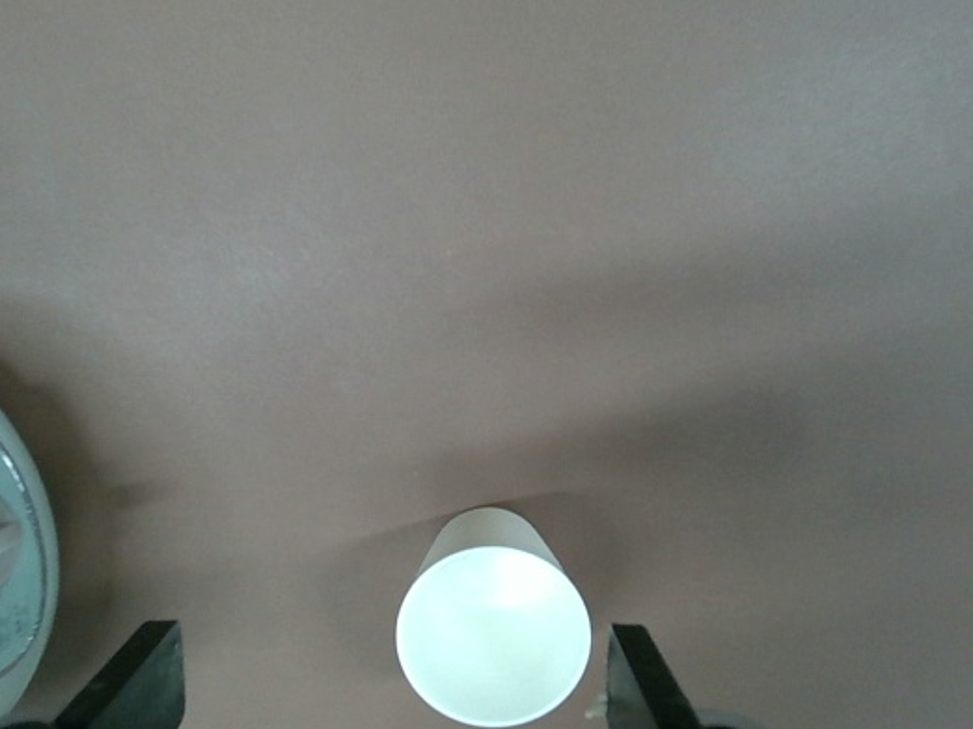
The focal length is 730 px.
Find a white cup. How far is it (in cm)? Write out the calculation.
Pixel: (494, 629)
Edge pixels: (408, 679), (563, 573)
Size in pixels = sqrt((563 - 408)**2 + (679 - 573)**2) = 188 px
Real size ~ 7.5 cm
Distance from the camera = focal length * real size / size in pixels = 730 * 7.5 / 188 = 29.1 cm
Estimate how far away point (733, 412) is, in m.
0.351
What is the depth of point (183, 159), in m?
0.343
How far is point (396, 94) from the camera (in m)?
0.335
